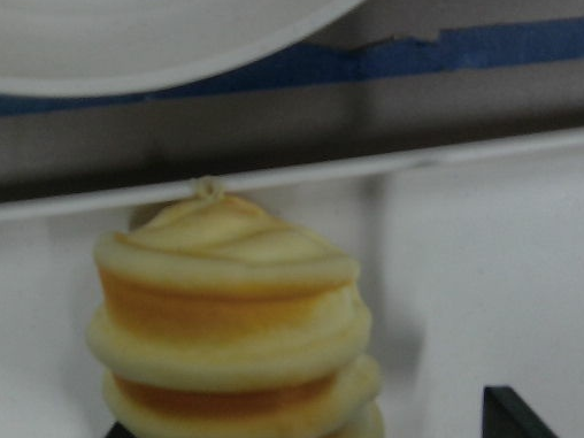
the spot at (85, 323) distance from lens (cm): 14.3
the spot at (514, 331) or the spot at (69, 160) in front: spot at (69, 160)
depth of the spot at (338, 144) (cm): 13.5
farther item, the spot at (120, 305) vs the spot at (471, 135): spot at (471, 135)
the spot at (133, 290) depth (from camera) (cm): 10.6
